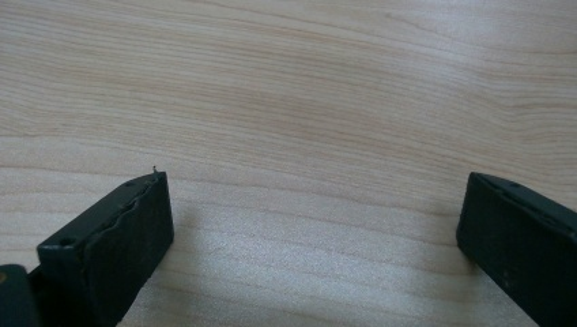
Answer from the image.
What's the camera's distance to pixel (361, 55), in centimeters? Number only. 13.3
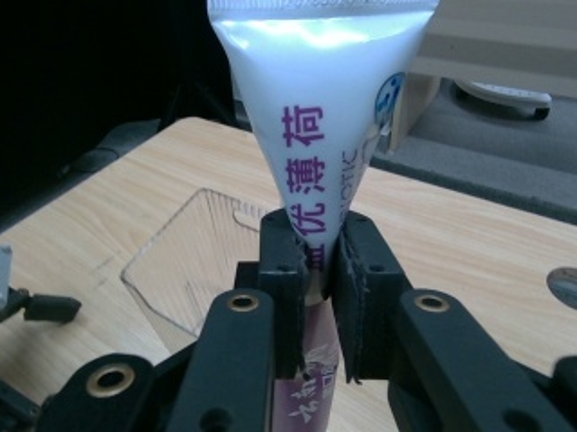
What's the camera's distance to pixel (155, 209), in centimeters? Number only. 45.7
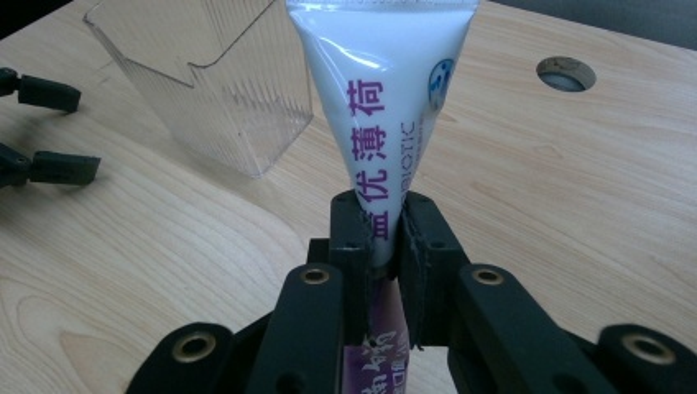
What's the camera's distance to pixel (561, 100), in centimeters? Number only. 30.4
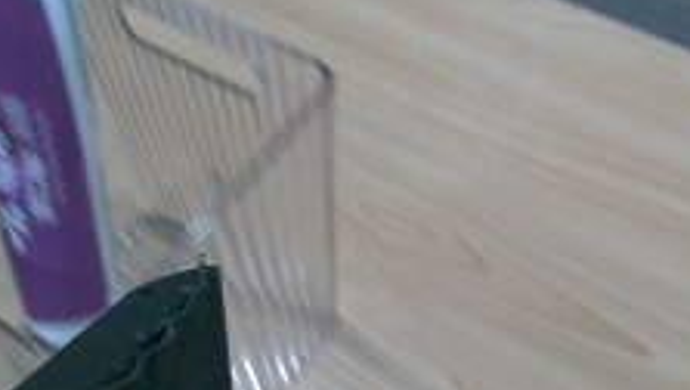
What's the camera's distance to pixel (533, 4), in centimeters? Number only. 38.2
